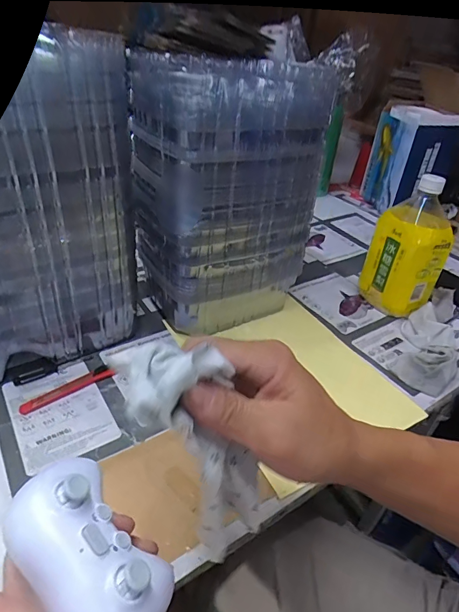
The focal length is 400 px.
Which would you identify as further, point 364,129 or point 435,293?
point 364,129

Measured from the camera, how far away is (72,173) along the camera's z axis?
1.192 feet

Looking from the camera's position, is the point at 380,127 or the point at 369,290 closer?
the point at 369,290

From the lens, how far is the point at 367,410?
48.2 cm

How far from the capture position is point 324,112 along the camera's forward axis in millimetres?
439

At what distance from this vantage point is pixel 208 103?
368mm

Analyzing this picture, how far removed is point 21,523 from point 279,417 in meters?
0.159

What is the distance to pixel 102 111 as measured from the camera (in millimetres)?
351

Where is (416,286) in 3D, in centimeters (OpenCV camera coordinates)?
(27.3, -2.8, 57.6)

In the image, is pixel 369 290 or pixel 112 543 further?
pixel 369 290

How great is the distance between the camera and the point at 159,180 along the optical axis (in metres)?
0.431

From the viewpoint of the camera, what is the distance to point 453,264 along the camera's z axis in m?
0.770

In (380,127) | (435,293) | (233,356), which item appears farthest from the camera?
(380,127)

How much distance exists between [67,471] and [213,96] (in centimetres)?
33.3

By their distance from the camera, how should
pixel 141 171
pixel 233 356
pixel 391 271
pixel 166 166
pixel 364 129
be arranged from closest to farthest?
pixel 233 356 → pixel 166 166 → pixel 141 171 → pixel 391 271 → pixel 364 129

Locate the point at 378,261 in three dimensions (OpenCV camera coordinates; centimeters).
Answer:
(22.2, -6.7, 58.8)

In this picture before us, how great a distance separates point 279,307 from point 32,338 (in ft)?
1.093

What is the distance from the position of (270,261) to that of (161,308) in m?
0.170

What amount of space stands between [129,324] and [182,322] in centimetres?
6.9

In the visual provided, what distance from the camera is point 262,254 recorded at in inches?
19.48

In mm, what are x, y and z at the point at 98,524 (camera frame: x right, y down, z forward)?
(-78, 130, 235)

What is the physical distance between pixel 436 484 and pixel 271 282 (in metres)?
0.322

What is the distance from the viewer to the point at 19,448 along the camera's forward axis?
380 millimetres
